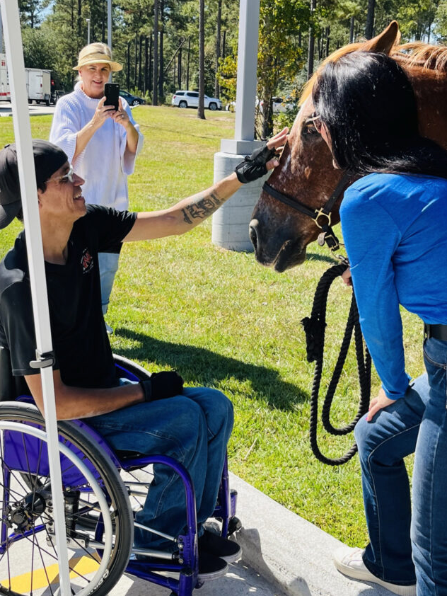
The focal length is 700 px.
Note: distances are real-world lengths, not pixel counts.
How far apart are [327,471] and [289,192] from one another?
1593mm

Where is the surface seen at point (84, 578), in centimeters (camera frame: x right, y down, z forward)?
(-54, 110, 273)

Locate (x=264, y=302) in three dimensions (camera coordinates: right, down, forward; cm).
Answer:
(39, 4, 659)

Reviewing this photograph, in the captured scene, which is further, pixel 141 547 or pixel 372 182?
pixel 141 547

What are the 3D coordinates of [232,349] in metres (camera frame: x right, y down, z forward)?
(0.07, 0.40, 5.40)

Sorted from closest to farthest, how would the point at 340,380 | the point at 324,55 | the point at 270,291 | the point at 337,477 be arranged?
the point at 337,477, the point at 340,380, the point at 270,291, the point at 324,55

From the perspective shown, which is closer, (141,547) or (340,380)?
(141,547)

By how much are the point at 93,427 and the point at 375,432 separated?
40.0 inches

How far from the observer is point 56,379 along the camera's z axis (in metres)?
2.43

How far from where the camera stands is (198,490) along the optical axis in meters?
2.58

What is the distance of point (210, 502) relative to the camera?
265 centimetres

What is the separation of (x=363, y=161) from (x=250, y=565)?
6.30 ft

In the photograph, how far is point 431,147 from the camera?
1933mm

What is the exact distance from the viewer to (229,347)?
543 cm

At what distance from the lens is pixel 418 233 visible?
1.85 meters

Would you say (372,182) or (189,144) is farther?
(189,144)

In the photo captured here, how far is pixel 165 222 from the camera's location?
3320 millimetres

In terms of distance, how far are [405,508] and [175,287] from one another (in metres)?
4.76

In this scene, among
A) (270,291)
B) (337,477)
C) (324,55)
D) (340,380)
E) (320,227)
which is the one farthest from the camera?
(324,55)

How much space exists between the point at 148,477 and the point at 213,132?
2980 cm

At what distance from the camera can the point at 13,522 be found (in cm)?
265

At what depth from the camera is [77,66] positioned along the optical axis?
5.08 metres

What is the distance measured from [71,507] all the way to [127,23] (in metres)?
66.2
